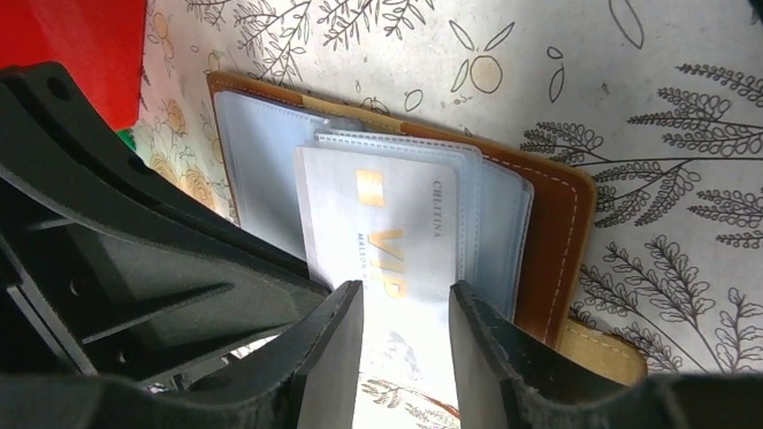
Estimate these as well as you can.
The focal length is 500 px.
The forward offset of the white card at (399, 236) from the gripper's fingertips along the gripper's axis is 14 millimetres.
